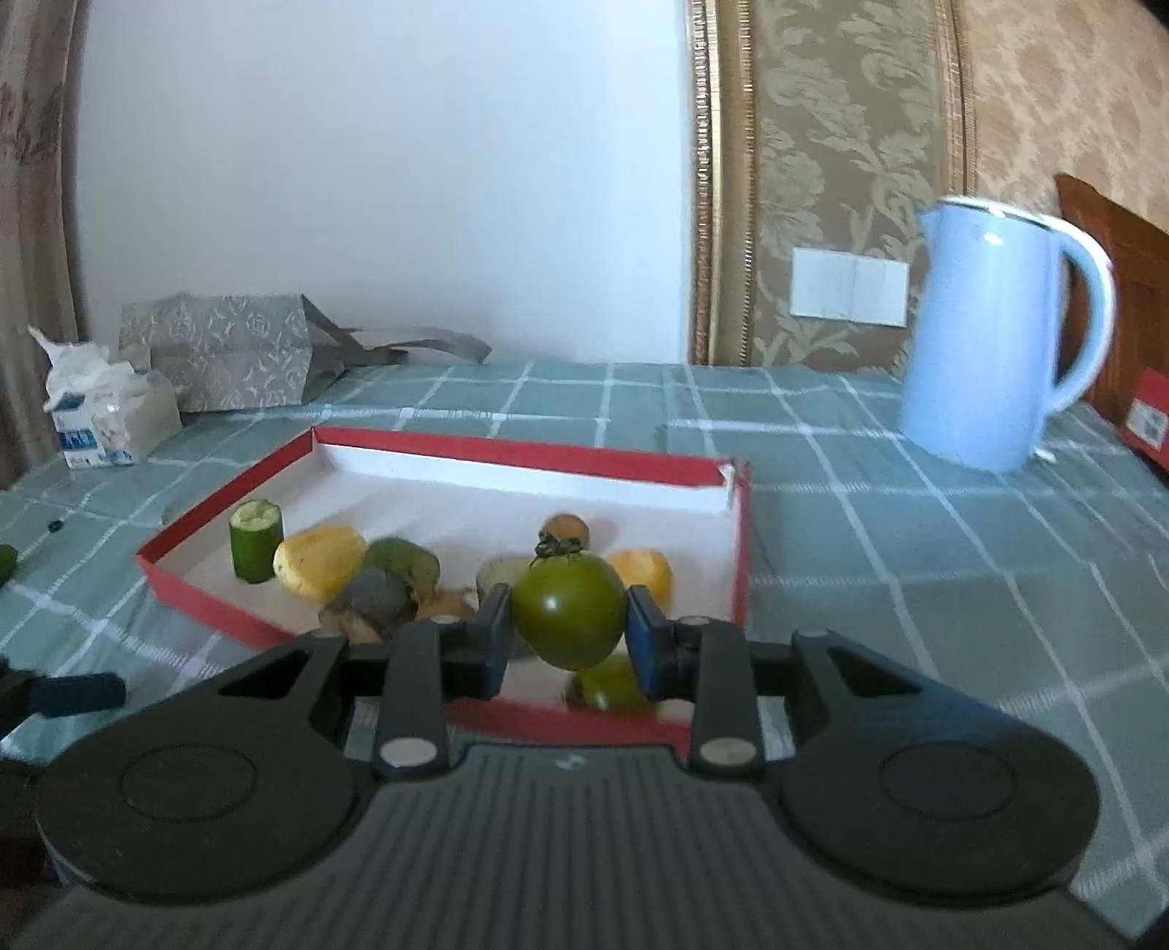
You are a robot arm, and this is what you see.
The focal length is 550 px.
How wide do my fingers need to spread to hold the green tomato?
About 3.0 centimetres
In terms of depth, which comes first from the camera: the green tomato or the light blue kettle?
The green tomato
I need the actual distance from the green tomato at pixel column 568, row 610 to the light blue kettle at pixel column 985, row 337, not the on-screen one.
About 44.7 centimetres
